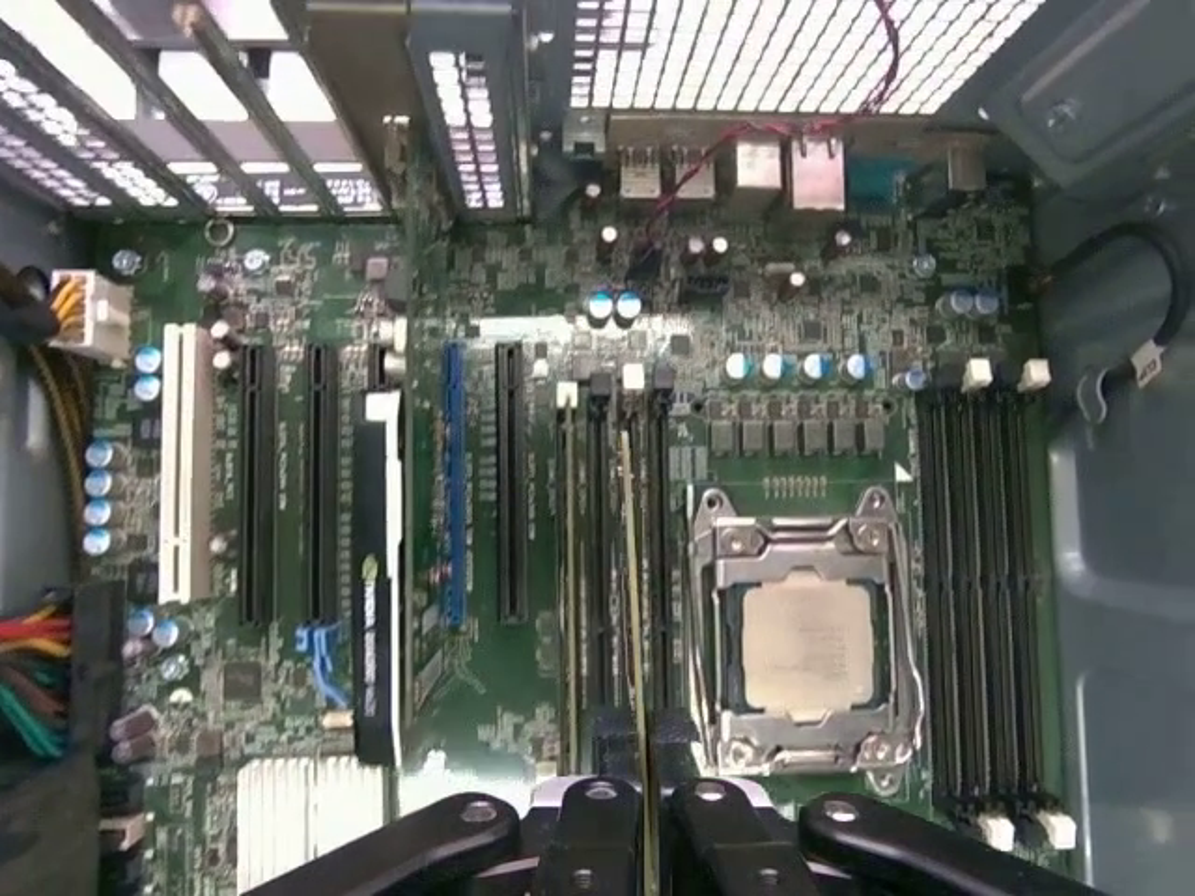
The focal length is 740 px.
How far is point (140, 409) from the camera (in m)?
0.236
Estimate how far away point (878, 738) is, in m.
0.242
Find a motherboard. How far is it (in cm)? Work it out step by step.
Location: (462, 504)
Opposite edges: (87, 562), (1043, 505)
Apparent size = √((1043 − 87)² + (562 − 505)²) = 958 px
Physical size ≈ 31.6 cm
Depth = focal length × physical size ÷ apparent size = 740 × 31.6 ÷ 958 = 24.4 cm
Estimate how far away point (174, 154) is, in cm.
20.1
